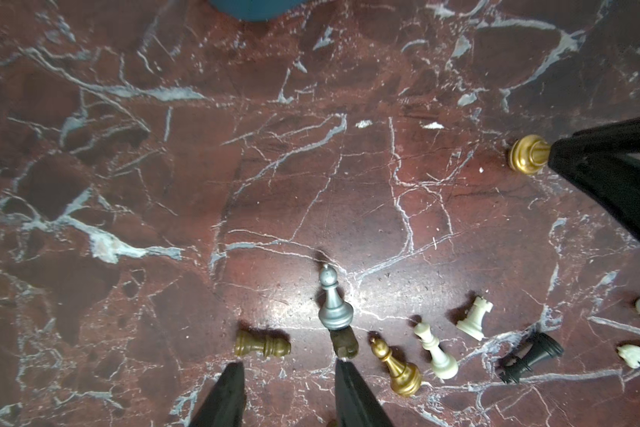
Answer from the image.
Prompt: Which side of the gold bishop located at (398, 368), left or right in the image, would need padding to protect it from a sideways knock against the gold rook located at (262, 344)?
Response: left

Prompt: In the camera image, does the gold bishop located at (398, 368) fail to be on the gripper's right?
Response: no

